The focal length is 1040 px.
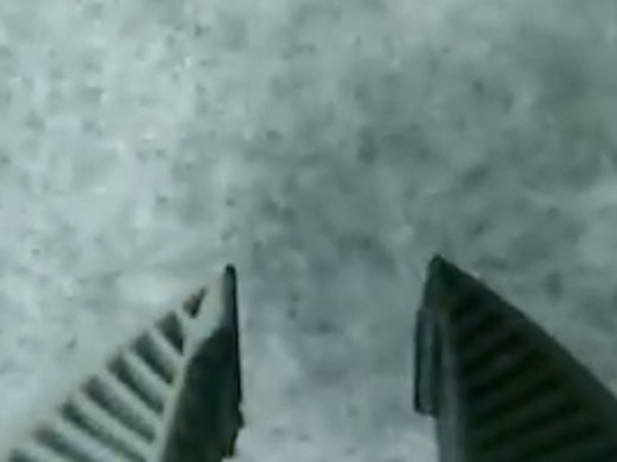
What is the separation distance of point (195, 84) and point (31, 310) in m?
0.036

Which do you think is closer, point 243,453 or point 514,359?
point 514,359

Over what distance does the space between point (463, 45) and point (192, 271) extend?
4.3 cm

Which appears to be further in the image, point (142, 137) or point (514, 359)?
point (142, 137)

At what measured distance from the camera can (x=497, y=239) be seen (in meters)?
0.124

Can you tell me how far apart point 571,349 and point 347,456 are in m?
0.031

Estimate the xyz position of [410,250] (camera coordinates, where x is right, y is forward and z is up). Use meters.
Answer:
(0.012, 0.126, -0.002)

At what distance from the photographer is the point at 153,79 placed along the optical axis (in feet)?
0.415

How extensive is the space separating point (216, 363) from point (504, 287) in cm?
3.6

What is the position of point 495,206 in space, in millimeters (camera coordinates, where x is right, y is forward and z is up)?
(22, 123, 3)

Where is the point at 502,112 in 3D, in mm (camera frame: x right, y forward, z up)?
(23, 121, 14)

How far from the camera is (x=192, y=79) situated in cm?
12.6

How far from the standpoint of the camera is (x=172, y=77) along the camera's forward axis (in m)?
0.126

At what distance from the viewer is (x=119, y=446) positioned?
0.329ft

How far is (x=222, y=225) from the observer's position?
0.129 meters

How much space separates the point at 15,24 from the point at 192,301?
0.135 feet

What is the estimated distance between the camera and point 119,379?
10.9 centimetres

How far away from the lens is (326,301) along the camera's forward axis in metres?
0.129

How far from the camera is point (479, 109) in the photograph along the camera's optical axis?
0.121 metres

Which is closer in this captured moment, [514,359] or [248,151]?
[514,359]
